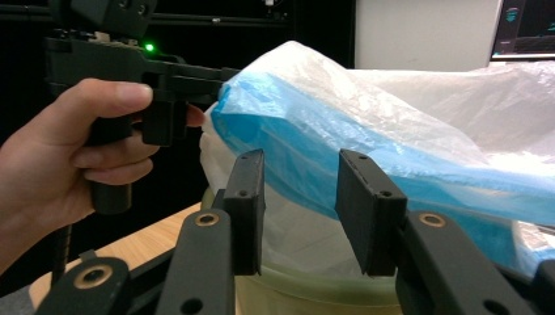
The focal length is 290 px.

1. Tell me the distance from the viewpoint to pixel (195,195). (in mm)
1401
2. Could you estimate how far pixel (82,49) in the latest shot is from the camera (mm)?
155
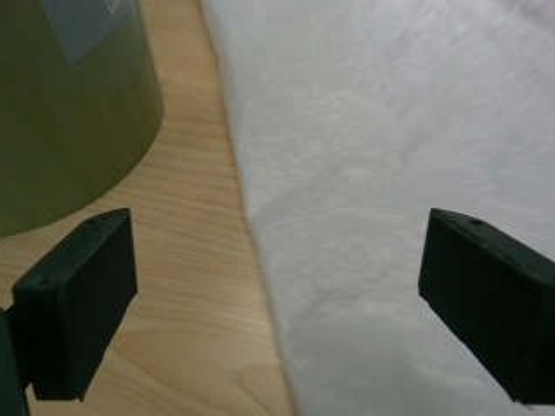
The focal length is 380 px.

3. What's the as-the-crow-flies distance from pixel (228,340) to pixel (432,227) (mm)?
88
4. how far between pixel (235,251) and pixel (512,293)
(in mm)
114
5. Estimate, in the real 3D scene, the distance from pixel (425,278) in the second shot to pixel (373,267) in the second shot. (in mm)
59
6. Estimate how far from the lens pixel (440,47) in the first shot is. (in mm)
1542
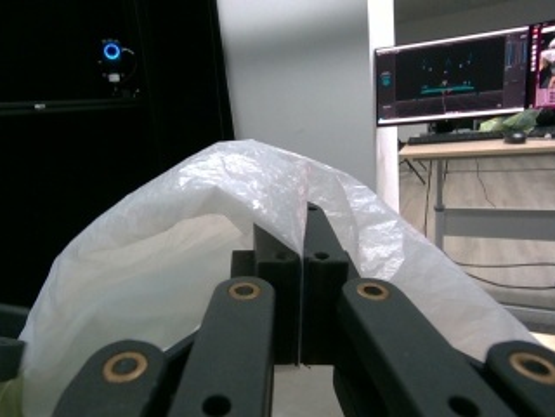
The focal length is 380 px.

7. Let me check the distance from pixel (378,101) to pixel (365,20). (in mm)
356
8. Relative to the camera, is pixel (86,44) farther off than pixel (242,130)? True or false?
false
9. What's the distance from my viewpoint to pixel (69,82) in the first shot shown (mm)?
160
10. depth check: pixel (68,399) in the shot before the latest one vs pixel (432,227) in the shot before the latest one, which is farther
pixel (432,227) in the shot before the latest one
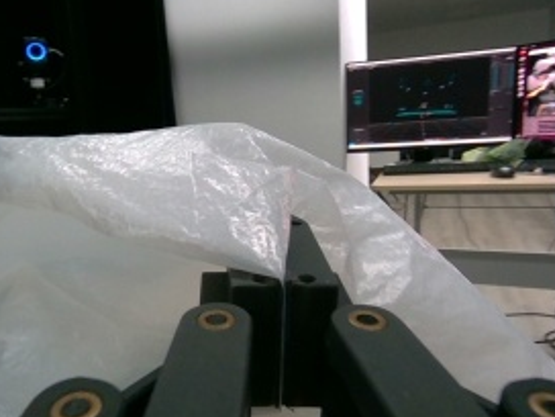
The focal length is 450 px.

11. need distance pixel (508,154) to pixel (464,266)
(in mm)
468
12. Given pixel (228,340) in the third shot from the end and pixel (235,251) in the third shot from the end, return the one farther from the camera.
pixel (235,251) in the third shot from the end
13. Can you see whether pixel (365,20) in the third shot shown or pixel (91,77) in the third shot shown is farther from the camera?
pixel (365,20) in the third shot shown
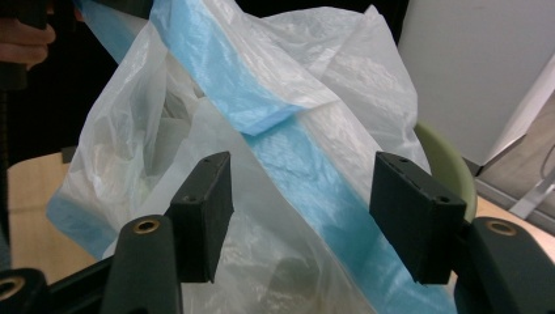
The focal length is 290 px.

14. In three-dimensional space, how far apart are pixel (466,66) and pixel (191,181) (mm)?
1817
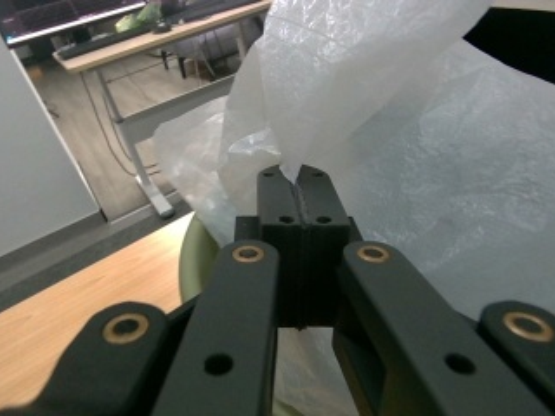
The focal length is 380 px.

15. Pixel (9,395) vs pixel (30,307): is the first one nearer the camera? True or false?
true
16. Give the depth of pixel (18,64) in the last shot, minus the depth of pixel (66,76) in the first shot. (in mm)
1207
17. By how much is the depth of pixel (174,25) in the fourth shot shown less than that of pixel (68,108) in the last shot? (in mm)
1779
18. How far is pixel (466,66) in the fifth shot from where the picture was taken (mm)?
1497
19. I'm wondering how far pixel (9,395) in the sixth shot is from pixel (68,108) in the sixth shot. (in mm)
3929
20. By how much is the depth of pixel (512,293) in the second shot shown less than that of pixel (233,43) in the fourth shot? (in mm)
1744
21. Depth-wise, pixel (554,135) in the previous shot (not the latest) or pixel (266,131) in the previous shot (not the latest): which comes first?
pixel (266,131) in the previous shot (not the latest)
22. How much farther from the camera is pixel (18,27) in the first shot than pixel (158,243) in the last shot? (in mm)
301
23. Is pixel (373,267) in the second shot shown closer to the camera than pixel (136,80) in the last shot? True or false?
true
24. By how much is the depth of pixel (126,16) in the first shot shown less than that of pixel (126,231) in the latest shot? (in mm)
1522
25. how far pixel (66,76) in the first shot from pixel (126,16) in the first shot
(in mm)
51
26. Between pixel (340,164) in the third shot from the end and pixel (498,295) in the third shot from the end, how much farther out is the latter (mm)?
534
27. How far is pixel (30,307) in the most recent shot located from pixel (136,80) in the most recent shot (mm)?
4065
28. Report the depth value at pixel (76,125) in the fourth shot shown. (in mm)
1490
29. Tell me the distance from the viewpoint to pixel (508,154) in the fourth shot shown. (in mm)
1680
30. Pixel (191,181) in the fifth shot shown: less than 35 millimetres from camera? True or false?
false
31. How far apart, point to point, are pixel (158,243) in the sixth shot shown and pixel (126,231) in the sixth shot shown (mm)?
1291
